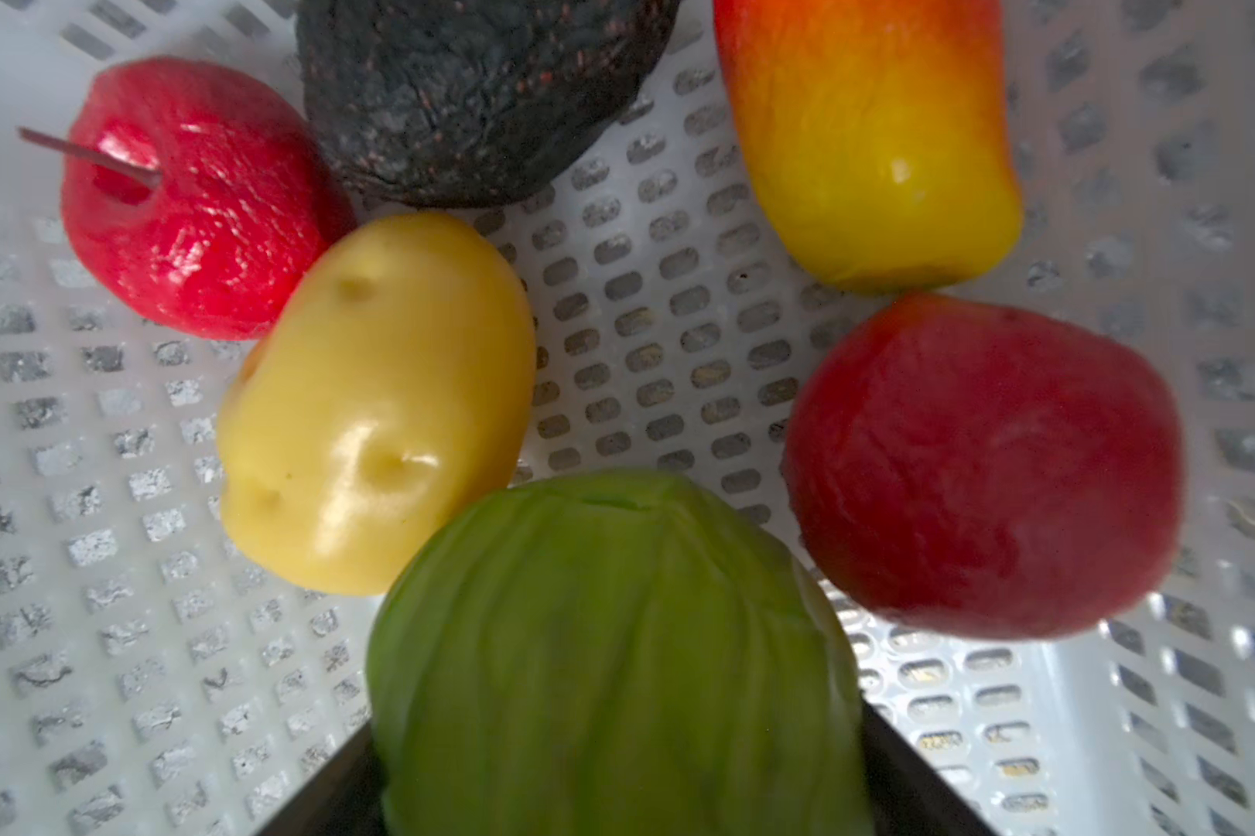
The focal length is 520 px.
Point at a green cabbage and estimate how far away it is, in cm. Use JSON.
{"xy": [614, 623], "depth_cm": 6.6}
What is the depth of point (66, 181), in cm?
11.7
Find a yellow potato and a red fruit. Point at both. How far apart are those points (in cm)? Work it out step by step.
Yellow potato: pixel (374, 399), depth ≈ 10.6 cm
Red fruit: pixel (986, 462), depth ≈ 7.2 cm
Gap across the image ≈ 10.1 cm
Depth gap = 10.6 - 7.2 = 3.4 cm
Straight-line distance = √(gap across the image² + depth gap²) = √(10.1² + 3.4²) = 10.7 cm
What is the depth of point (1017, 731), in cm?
13.3
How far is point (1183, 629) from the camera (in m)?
0.095
